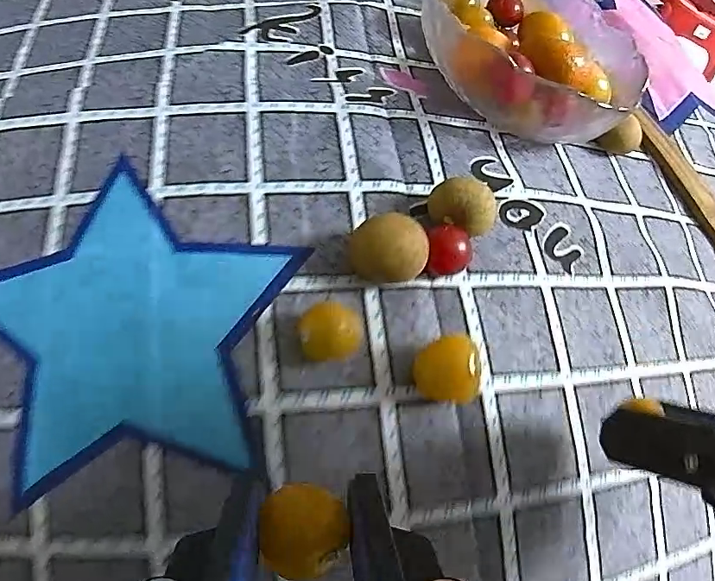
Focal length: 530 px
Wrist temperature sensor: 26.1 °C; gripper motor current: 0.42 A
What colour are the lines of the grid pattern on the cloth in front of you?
White

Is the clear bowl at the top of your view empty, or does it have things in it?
It has fruit in it

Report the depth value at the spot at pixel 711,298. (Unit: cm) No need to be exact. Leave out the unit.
25

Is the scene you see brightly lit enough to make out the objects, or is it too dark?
Lit well enough to make them out

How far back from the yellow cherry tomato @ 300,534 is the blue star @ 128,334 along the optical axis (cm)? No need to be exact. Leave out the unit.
6

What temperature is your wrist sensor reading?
26.1 °C

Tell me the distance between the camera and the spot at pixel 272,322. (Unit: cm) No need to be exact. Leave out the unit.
18

